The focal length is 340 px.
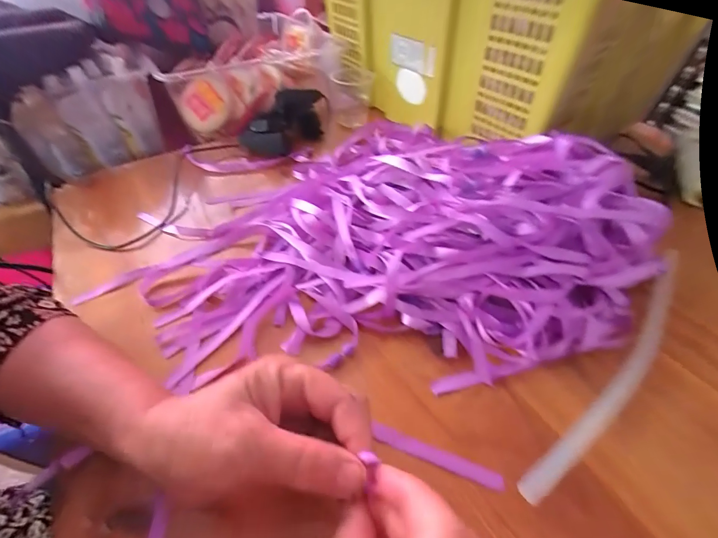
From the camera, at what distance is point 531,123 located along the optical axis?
385mm

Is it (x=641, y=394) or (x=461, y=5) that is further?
(x=461, y=5)

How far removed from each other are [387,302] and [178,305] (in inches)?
7.55

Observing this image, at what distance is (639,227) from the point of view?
262mm

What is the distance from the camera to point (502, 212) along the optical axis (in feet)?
0.92

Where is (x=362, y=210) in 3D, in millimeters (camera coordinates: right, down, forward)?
(4, -62, 359)

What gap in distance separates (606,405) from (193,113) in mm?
617

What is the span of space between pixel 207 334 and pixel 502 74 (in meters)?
0.41

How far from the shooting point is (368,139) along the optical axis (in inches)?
20.20

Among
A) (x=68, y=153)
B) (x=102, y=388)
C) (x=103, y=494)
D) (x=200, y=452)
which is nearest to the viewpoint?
(x=200, y=452)

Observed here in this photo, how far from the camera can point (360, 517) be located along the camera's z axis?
0.15m

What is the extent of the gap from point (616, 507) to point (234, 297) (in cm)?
31.4

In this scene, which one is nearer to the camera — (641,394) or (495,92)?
(641,394)

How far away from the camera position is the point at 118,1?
1.796 feet

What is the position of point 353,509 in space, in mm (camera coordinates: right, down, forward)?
(-2, 110, 157)

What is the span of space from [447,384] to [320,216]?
188 millimetres

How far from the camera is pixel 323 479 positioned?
158 mm

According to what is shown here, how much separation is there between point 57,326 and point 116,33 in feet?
1.84

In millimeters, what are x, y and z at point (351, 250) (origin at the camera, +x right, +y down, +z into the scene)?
(-7, -17, 321)

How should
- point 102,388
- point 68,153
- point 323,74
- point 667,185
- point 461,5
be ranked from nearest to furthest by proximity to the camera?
point 102,388 < point 461,5 < point 667,185 < point 68,153 < point 323,74

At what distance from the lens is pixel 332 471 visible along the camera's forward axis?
0.16 meters

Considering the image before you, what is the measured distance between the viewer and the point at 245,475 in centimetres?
15.5

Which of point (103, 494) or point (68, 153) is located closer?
point (103, 494)
